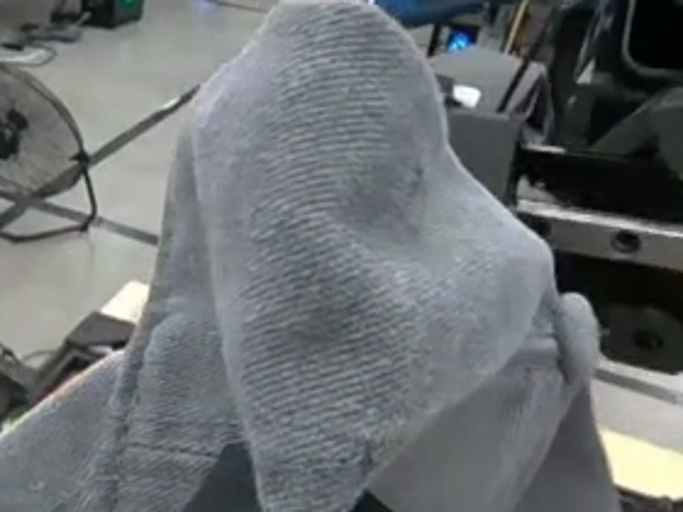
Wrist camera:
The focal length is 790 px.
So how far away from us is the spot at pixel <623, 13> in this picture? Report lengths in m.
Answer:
Approx. 0.21 meters.
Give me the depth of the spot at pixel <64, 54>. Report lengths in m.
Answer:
Approx. 4.43 meters.
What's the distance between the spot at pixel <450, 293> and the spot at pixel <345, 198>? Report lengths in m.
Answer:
Approx. 0.02 meters.
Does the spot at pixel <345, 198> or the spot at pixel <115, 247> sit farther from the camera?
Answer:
The spot at pixel <115, 247>.
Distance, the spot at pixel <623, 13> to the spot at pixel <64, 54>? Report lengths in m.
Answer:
Approx. 4.66 meters.
